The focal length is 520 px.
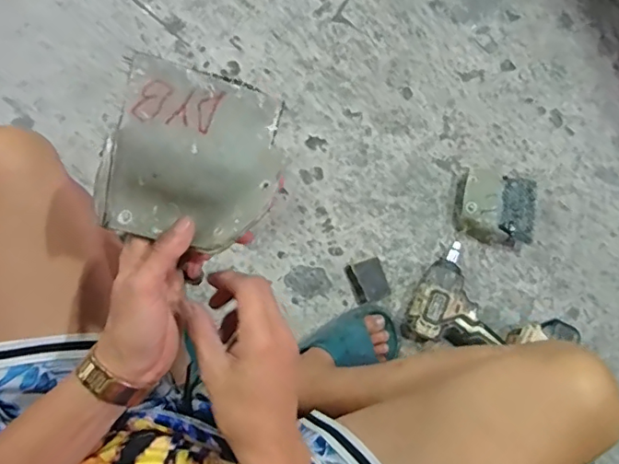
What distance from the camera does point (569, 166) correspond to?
922 mm

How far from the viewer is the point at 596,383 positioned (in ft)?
1.50

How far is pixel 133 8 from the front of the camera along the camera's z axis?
97.8 centimetres

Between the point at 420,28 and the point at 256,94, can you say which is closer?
the point at 256,94

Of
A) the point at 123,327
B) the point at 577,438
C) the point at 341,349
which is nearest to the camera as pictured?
the point at 123,327

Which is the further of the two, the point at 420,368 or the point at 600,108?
the point at 600,108

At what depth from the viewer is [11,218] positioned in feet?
1.49

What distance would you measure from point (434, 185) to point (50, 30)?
773 millimetres

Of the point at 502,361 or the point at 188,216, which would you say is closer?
the point at 188,216

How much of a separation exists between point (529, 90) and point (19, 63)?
3.100 feet

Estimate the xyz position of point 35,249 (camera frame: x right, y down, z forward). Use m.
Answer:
(-0.245, 0.016, 0.461)

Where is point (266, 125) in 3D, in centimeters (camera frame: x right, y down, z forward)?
(-3.1, -7.7, 37.3)

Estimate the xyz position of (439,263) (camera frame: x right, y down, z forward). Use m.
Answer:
(0.213, 0.052, 0.843)

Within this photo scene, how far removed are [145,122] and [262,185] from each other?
0.290 feet

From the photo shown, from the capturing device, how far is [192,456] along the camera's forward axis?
467 millimetres

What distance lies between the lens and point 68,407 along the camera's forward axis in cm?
36.0

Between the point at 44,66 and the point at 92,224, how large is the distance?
2.094ft

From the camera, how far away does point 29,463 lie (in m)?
0.36

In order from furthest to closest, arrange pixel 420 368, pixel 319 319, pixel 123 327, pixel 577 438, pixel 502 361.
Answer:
pixel 319 319 → pixel 420 368 → pixel 502 361 → pixel 577 438 → pixel 123 327

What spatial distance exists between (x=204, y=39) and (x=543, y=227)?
0.70m

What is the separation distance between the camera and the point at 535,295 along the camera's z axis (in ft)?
2.89

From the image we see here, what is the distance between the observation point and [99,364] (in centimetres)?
36.1

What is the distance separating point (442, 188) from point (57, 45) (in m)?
0.76
